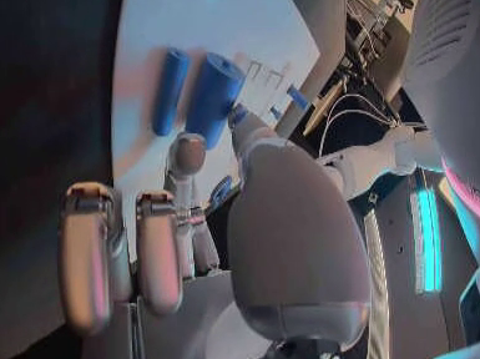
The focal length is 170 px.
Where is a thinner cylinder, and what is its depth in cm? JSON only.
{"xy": [171, 90], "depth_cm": 9.6}
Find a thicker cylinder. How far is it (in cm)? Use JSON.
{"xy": [216, 96], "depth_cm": 11.4}
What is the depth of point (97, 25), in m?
0.055
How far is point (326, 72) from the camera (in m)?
0.477
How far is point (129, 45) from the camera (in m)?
0.072
